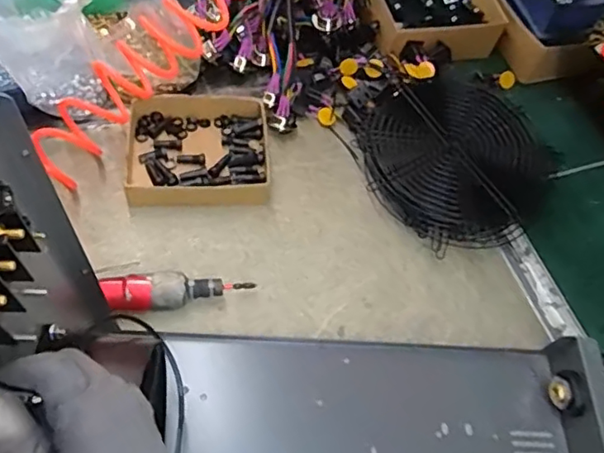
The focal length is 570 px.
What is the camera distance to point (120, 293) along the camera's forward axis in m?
0.59

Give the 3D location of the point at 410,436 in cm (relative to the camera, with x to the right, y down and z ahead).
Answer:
(11.0, 21.4, 59.8)

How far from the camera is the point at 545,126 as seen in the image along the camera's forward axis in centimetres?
84.3

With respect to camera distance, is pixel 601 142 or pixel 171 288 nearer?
pixel 171 288

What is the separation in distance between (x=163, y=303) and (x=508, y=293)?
40.3 centimetres

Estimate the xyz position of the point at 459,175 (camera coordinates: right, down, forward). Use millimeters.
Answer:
(185, -60, 686)

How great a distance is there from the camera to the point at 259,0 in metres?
0.75

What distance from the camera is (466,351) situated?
645 millimetres

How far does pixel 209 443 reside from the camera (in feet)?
1.87

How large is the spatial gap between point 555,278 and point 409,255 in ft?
0.58

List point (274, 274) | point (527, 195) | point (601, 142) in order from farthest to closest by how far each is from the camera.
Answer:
point (601, 142)
point (527, 195)
point (274, 274)

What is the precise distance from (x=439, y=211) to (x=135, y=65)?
410mm

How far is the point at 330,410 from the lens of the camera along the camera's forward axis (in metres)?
0.60

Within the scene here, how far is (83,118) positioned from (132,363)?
43.7 centimetres

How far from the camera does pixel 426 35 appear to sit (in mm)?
813

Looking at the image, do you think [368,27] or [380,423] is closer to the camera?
[380,423]

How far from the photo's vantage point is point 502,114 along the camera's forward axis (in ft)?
2.46

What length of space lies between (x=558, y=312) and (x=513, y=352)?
0.273 feet

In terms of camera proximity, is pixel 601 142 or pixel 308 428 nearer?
pixel 308 428

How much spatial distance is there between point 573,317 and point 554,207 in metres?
0.14

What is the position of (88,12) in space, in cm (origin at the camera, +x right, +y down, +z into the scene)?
(-30.4, -30.5, 79.1)

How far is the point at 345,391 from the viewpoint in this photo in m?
0.61

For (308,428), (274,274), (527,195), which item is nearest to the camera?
(308,428)
